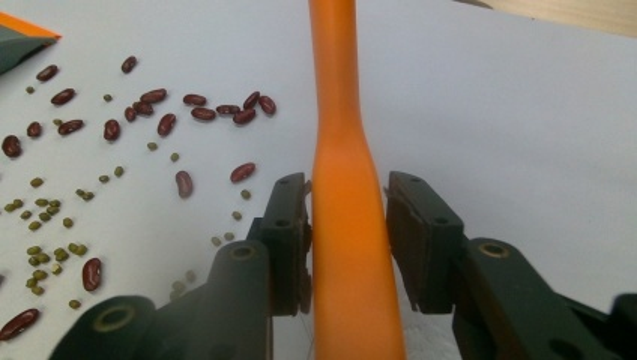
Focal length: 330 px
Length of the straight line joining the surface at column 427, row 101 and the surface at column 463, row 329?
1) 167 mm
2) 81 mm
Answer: 1) 167 mm
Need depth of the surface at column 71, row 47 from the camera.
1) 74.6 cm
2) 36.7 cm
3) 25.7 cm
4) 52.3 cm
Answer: 3) 25.7 cm
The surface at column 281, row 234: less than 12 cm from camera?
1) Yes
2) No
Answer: 1) Yes
